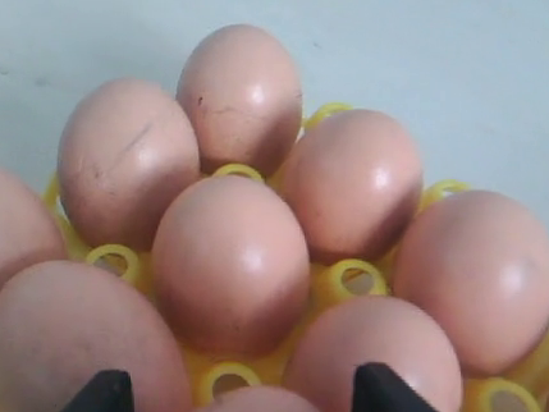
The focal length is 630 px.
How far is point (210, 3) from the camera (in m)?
0.320
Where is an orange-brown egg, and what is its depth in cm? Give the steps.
Location: (230, 266)
Edges: (230, 175), (230, 353)
Apparent size = 353 - 175 = 178 px
Actual size: about 4.5 cm
Depth = focal length * actual size / apparent size = 630 * 4.5 / 178 = 15.9 cm
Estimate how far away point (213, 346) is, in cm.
15.9
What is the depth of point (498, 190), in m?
0.255
